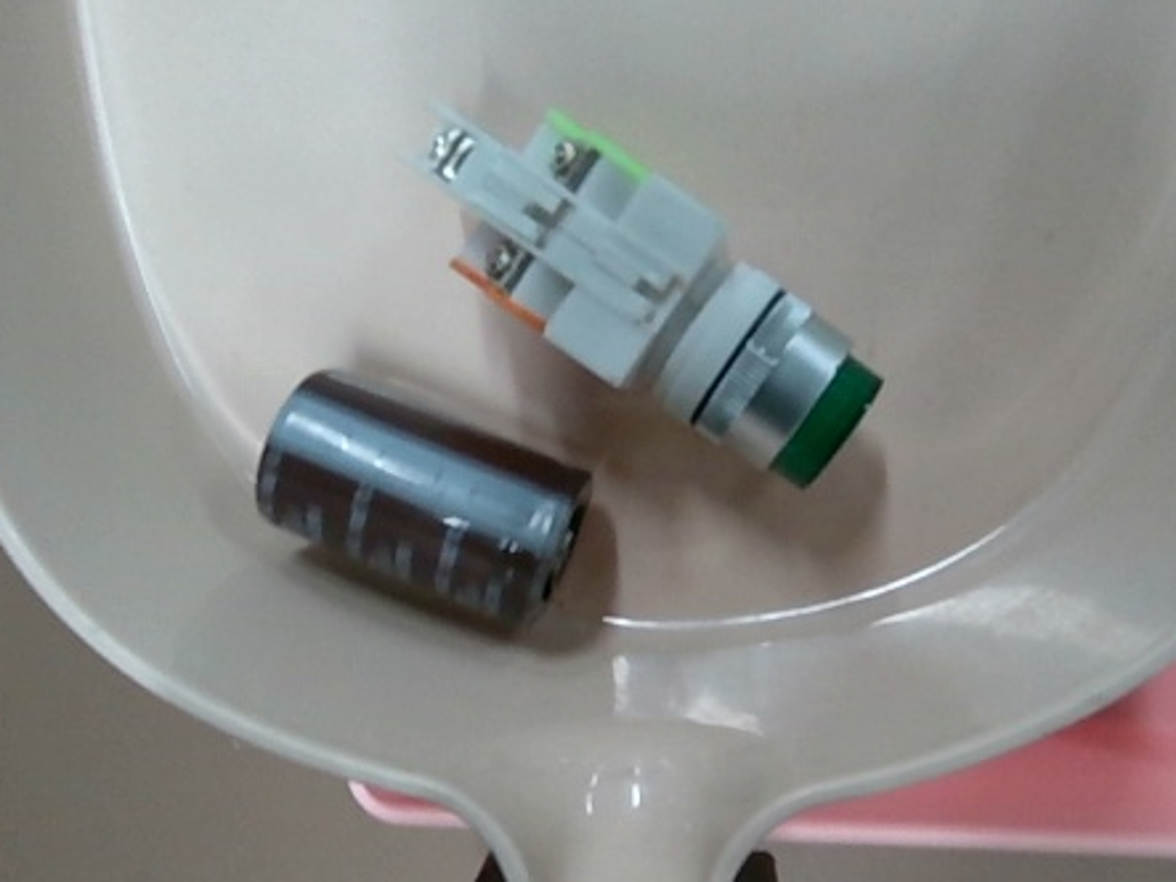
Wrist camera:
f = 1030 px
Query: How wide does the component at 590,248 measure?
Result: about 3.7 cm
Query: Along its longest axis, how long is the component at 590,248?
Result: about 9.6 cm
